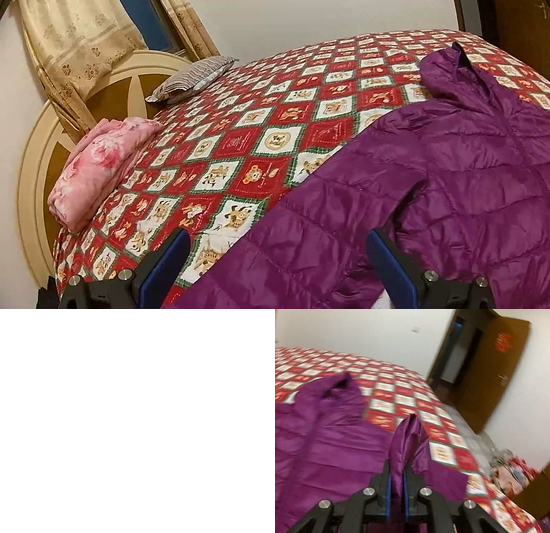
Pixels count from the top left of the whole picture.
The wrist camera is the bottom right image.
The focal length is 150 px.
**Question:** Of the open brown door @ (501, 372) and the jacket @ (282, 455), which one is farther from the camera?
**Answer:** The open brown door.

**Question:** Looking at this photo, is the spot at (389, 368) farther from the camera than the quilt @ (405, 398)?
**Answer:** Yes.

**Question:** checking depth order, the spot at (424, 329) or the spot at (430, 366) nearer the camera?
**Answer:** The spot at (424, 329).

